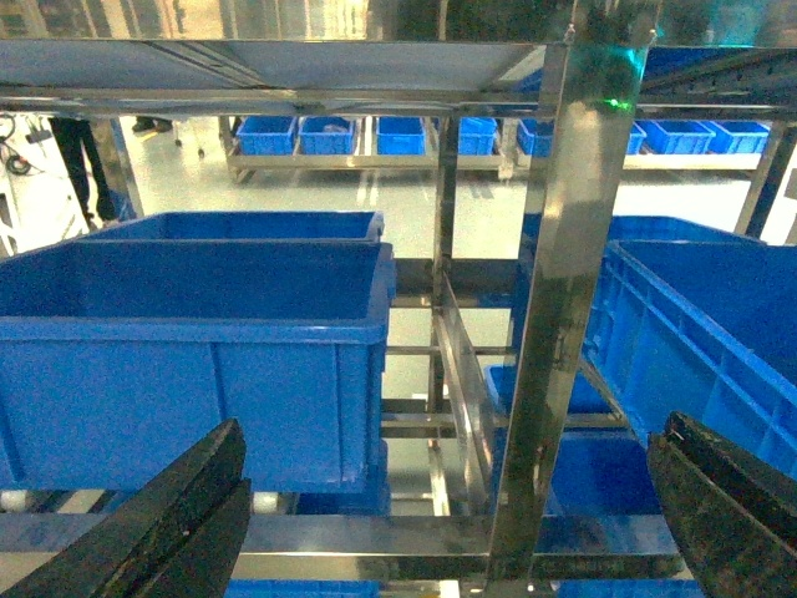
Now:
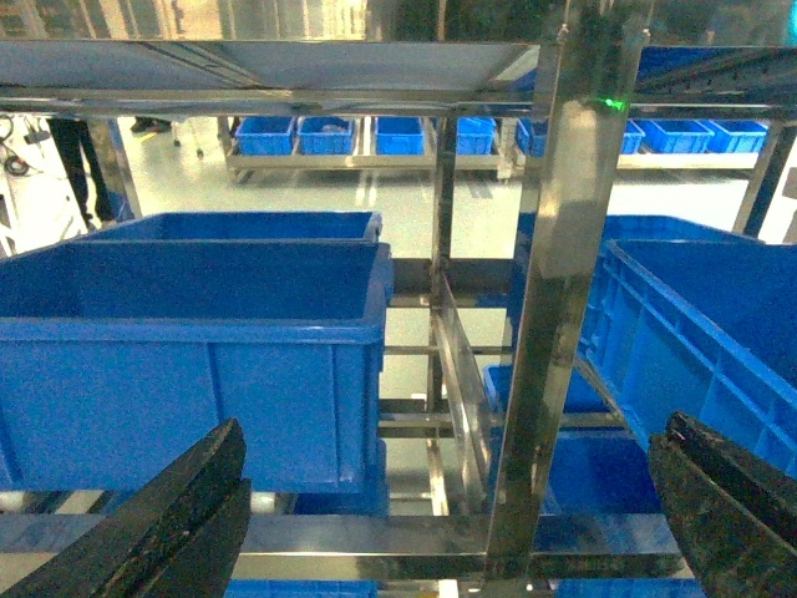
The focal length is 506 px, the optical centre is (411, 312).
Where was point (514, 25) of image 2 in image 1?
[520, 25]
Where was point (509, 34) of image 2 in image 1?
[514, 34]
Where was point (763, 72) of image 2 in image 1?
[768, 73]
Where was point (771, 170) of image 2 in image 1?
[773, 171]
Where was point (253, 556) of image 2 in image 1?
[254, 556]
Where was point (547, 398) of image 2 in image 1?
[550, 398]
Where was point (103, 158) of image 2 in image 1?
[106, 158]
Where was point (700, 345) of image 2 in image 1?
[703, 346]
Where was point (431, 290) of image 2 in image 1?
[433, 291]
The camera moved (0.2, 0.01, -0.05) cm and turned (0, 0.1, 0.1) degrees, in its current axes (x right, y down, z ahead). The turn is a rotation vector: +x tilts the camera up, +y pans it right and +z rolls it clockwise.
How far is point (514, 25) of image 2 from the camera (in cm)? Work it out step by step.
Match in image 1: (520, 25)
Lens distortion: small
With the camera's turn undone = (520, 25) rotated by (0, -0.1, -0.1) degrees = (519, 25)
Parallax in x = 519 - 514 = 5 px, too small to triangulate
Depth ≈ 21.7 cm
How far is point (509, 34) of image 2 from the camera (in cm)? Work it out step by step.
Match in image 1: (514, 34)
Lens distortion: small
With the camera's turn undone = (514, 34) rotated by (0, -0.1, -0.1) degrees = (513, 34)
Parallax in x = 513 - 509 = 4 px, too small to triangulate
Depth ≈ 22.0 cm
